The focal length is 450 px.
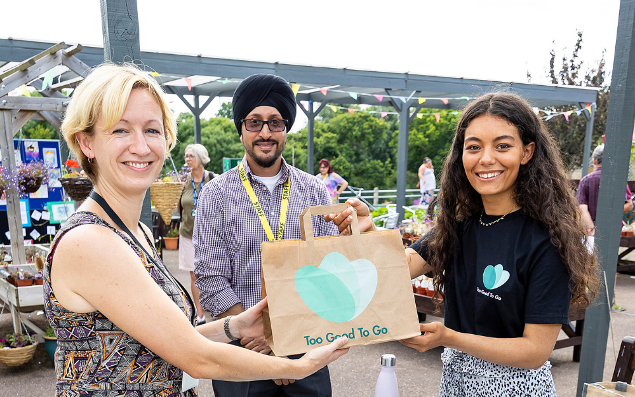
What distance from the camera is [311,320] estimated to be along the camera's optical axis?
4.17 ft

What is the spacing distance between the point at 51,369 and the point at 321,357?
12.0ft

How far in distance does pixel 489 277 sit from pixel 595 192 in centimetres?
451

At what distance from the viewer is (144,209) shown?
80.0 inches

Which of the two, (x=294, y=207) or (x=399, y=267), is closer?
(x=399, y=267)

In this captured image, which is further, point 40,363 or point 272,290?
point 40,363

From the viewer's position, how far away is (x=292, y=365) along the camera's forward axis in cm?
118

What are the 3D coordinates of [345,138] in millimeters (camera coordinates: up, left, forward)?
(4026, -1863, 30078)

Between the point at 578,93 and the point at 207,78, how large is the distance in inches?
373

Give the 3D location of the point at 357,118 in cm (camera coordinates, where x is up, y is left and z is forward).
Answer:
(530, -267, 2955)

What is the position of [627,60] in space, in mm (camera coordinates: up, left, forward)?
(731, -1643, 2367)

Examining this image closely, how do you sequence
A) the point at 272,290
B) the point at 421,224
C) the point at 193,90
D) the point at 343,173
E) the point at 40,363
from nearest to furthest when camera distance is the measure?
the point at 272,290 → the point at 40,363 → the point at 421,224 → the point at 193,90 → the point at 343,173

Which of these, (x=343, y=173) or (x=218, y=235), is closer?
(x=218, y=235)

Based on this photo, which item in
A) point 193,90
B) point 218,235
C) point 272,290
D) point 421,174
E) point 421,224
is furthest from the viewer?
point 421,174

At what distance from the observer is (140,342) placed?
1.09 metres

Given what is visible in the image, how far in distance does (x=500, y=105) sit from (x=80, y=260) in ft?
4.28

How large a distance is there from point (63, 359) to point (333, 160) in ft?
91.6

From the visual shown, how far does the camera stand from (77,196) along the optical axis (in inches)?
154

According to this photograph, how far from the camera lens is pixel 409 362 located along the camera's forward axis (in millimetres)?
4086

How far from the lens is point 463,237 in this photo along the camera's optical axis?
159 centimetres

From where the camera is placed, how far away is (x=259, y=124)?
2113mm

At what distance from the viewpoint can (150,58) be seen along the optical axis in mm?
7270

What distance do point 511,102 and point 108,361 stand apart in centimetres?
141
